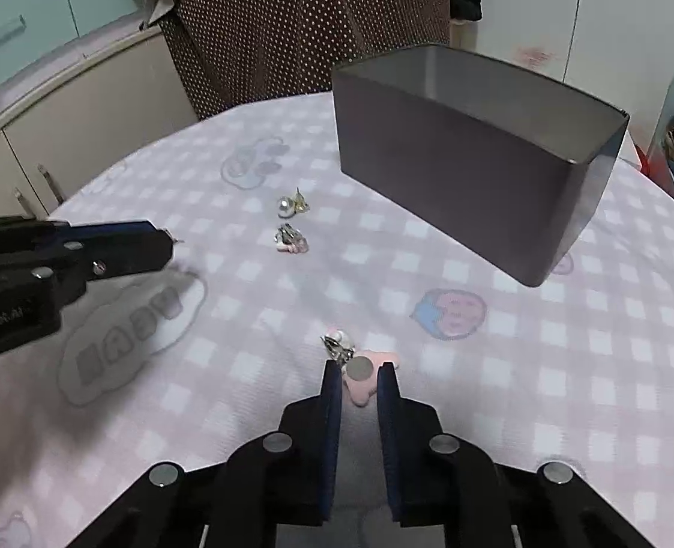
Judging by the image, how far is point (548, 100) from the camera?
0.478 ft

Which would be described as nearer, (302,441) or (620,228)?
(302,441)

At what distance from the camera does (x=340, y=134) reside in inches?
8.29

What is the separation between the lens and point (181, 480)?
0.06m

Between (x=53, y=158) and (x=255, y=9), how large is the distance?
0.49 meters

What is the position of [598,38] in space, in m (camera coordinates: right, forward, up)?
(0.814, 0.774, 0.760)

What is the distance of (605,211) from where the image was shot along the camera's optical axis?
187 millimetres

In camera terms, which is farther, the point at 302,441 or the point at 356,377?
the point at 356,377

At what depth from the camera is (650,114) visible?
825 mm

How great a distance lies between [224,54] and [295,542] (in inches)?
33.13

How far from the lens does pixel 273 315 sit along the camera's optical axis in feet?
0.53

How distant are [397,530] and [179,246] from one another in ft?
0.60

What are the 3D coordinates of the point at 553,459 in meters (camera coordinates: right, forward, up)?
(0.077, 0.105, -0.067)

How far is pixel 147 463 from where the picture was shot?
120 millimetres

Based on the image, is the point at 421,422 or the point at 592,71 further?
the point at 592,71

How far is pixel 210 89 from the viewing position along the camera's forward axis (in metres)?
0.80

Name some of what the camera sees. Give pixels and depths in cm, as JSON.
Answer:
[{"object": "loose earrings", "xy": [290, 240], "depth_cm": 19.2}, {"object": "pink flower earring", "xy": [362, 380], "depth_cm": 13.6}, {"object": "tin", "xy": [472, 178], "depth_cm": 15.0}]

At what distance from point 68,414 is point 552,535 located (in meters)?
0.19
